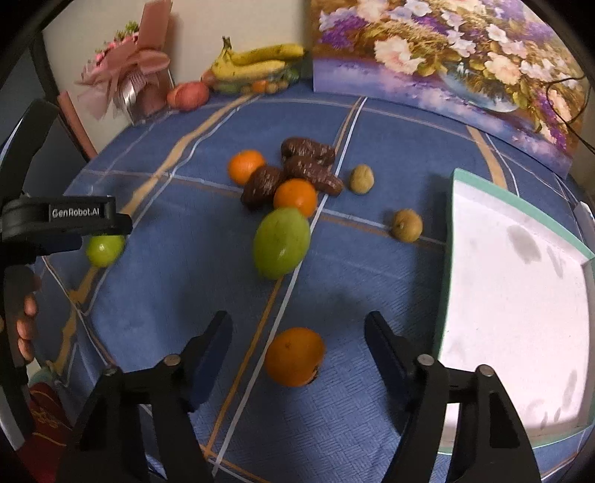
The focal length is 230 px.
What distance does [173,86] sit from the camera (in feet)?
1.340

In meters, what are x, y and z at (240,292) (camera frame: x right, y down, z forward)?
(-0.041, 0.028, 0.161)

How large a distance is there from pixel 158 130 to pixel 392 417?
1.822ft

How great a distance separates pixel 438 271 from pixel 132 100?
59.3cm

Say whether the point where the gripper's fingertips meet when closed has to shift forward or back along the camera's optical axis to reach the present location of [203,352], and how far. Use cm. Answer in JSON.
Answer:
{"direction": "back", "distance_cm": 5.3}

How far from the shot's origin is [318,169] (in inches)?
7.43

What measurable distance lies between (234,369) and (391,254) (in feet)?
0.459

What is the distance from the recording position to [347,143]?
239 mm

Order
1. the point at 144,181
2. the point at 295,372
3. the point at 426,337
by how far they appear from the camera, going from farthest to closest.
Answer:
1. the point at 144,181
2. the point at 426,337
3. the point at 295,372

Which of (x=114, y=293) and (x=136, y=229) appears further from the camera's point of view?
(x=136, y=229)

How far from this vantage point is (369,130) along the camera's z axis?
0.827 ft

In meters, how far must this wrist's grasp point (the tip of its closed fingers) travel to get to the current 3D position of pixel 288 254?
0.041

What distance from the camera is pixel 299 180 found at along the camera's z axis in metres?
0.179

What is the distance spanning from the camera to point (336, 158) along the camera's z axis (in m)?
0.227

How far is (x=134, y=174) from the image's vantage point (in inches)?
10.82

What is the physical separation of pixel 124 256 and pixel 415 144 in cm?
36.2

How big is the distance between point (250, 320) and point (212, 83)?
481 millimetres

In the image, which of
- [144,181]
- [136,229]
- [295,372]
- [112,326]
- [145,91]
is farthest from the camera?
[145,91]

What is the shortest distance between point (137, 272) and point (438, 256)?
0.881 ft

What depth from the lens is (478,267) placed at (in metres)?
0.146

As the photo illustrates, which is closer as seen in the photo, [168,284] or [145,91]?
[168,284]

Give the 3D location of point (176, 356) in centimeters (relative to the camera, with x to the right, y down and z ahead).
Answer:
(-4.5, 3.8, 7.1)

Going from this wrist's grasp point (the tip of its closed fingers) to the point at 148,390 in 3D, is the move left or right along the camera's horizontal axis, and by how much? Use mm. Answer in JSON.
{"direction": "left", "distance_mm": 52}

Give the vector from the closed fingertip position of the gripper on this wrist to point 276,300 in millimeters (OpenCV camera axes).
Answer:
(-15, -5, 27)

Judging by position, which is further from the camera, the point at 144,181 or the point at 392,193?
the point at 144,181

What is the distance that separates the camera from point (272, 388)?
0.410 feet

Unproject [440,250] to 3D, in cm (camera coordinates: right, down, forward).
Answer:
(11.9, -0.4, 16.1)
